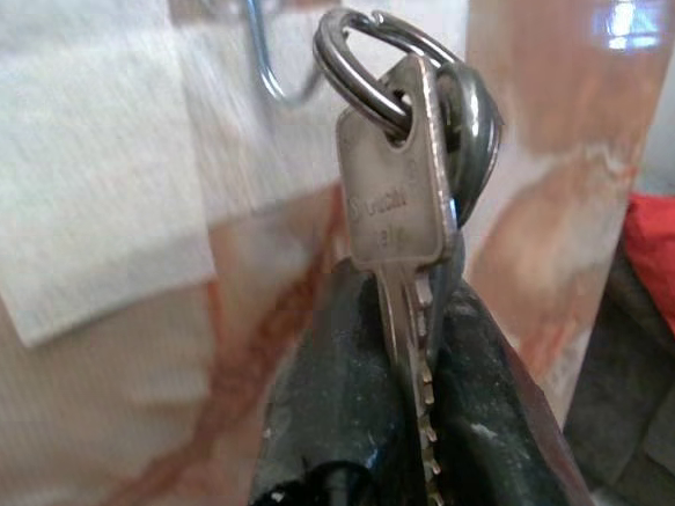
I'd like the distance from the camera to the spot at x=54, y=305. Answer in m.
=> 0.079 m
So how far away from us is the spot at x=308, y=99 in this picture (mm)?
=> 90 mm
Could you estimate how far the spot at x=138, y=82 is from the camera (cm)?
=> 7.4 cm
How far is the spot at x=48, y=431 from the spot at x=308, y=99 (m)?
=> 0.079 m
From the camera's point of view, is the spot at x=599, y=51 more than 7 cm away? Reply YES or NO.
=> YES
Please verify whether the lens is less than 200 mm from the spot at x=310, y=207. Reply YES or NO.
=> YES
